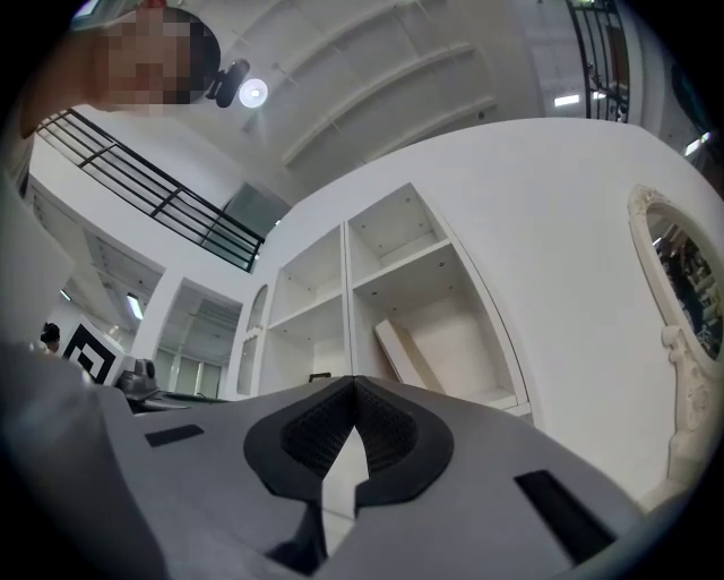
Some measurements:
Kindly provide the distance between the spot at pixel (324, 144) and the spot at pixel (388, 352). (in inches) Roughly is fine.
Estimated: 170 inches.
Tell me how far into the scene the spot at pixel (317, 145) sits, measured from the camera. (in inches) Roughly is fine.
Estimated at 119 inches.
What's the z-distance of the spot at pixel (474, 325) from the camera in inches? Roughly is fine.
The camera is 17 inches from the spot at pixel (474, 325).
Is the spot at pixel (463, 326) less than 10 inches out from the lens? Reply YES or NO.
NO
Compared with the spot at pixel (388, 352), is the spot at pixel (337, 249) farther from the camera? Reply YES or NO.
YES
